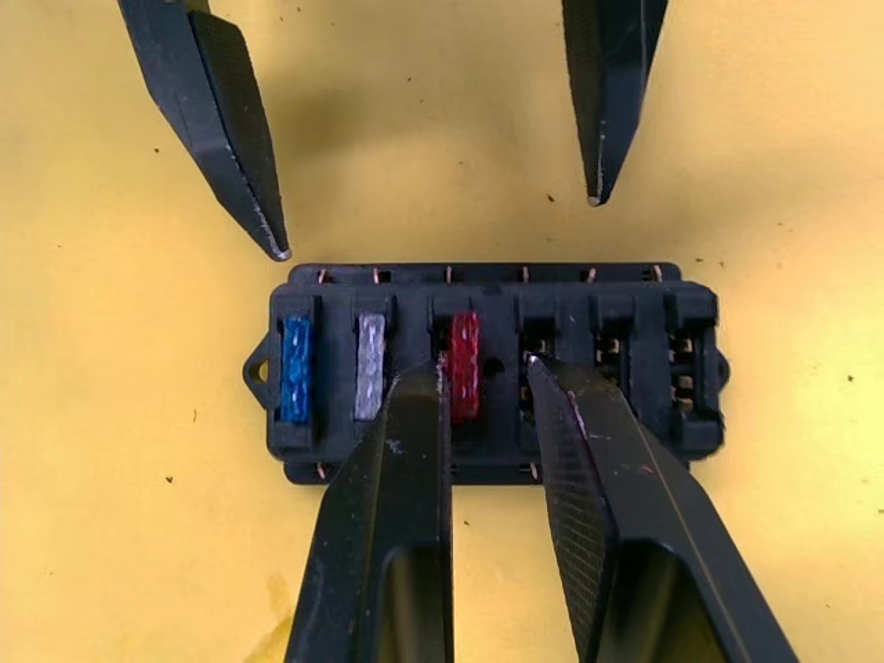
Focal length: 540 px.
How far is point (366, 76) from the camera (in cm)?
14.2
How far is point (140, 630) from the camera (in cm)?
12.4
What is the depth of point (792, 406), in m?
0.129
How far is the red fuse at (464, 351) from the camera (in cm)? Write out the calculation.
Real size: about 2.2 cm
Edge pixels: (464, 311), (464, 420)
Size in the image = 420 - 311 = 109 px
Distance from the camera = focal length * real size / size in the image = 540 * 2.2 / 109 = 10.9 cm
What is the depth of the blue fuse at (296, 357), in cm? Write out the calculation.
Real size: about 2.2 cm
Edge pixels: (295, 423), (298, 315)
Size in the image = sqrt((298 - 295)^2 + (423 - 315)^2) = 108 px
Distance from the camera = focal length * real size / size in the image = 540 * 2.2 / 108 = 11.0 cm
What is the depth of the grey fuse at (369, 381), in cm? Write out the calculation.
Real size: about 2.1 cm
Edge pixels: (368, 419), (372, 314)
Size in the image = sqrt((372 - 368)^2 + (419 - 314)^2) = 105 px
Distance from the camera = focal length * real size / size in the image = 540 * 2.1 / 105 = 10.8 cm
